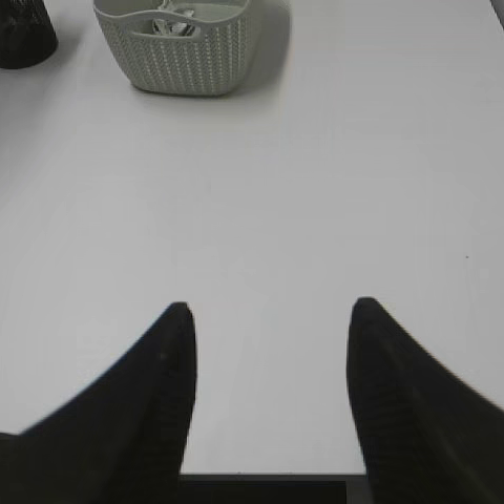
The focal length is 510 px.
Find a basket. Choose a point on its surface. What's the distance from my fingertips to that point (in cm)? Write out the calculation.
Where the fingertips would meet: at (275, 340), depth: about 12.1 cm
Basket: at (202, 63), depth: about 48.5 cm
Forward = object depth - fingertip depth = 48.5 - 12.1 = 36.4 cm
Right of the fingertips: about -7.2 cm
Down from the fingertips: about -18.4 cm
Total distance = sqrt(forward^2 + right^2 + down^2) = sqrt(36.4^2 + (-7.2)^2 + (-18.4)^2) = 41.4 cm
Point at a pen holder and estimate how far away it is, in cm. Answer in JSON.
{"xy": [13, 30], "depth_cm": 53.9}
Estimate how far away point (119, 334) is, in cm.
36.3
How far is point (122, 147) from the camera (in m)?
0.482
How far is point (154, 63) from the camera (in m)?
0.491
